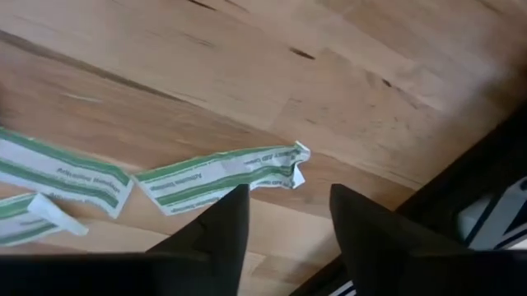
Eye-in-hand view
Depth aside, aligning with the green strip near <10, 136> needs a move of 4.8 in to the left and 0.8 in up.
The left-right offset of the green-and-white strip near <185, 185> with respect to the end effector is 2.2 in to the left.
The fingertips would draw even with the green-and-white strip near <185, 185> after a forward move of 1.2 in.
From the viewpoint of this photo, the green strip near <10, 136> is 4.5 in away.
